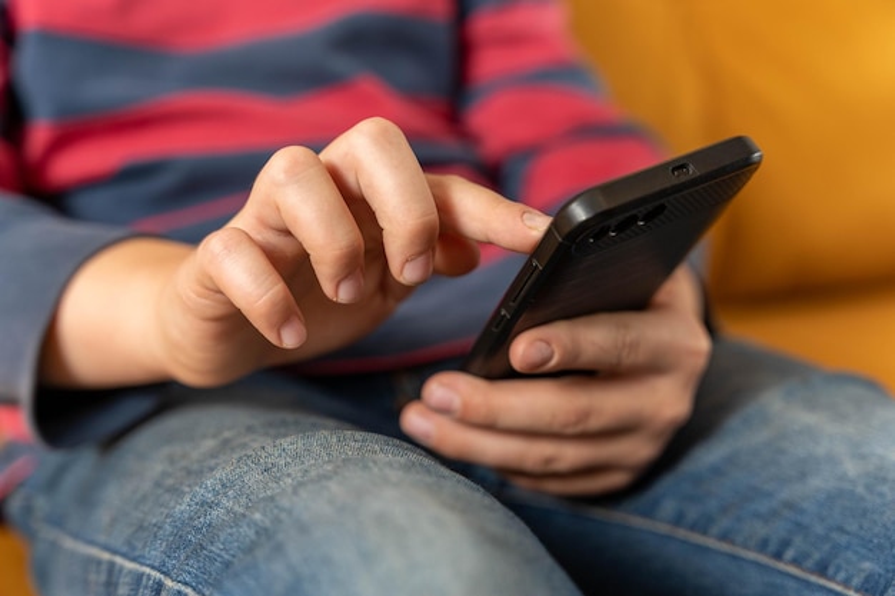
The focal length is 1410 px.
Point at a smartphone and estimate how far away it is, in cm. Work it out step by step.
Position in the image: (615, 245)
Edge pixels: (463, 365), (752, 142)
Apparent size = √((752 − 463)² + (365 − 142)²) = 365 px
True size ≈ 11.5 cm
Depth = focal length × true size ÷ apparent size = 1410 × 11.5 ÷ 365 = 44.4 cm
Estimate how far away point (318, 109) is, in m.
0.613
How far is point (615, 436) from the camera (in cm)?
53.2
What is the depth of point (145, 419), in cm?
53.4
